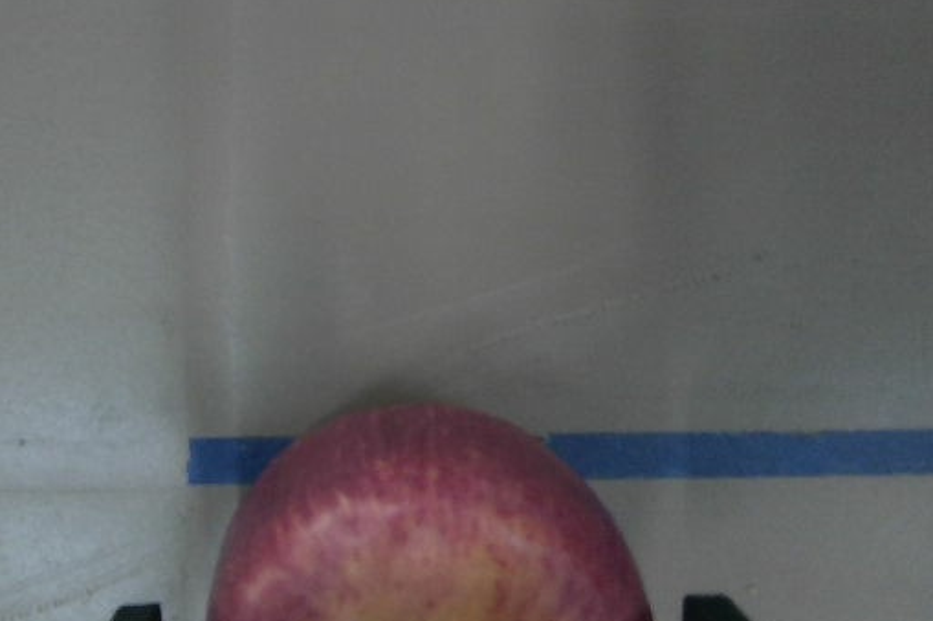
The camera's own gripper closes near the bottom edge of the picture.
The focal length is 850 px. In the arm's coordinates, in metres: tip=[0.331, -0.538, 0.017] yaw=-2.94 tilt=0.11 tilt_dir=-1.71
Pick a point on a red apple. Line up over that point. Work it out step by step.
Red apple: pixel (428, 588)
Spot straight below the gripper: (416, 618)
Gap right in the image ≈ -0.002 m
Gap up in the image ≈ 0.020 m
Image right, in the arm's axes = (cos(yaw), sin(yaw)) = (cos(-2.94), sin(-2.94)) = (-0.980, -0.200)
Image up, in the arm's axes = (-sin(yaw), cos(yaw)) = (0.200, -0.980)
Move = gap right × image right + gap up × image up = -0.002 × (-0.980, -0.200) + 0.020 × (0.200, -0.980) = (0.006, -0.019) m
Target = tip + move = (0.331, -0.538) + (0.006, -0.019) = (0.337, -0.557) m
Distance to move = √(0.006² + (-0.019)²) = 0.01992 m
Lined up before the move (within 0.02 m)? 0.01992 < 0.02, so yes
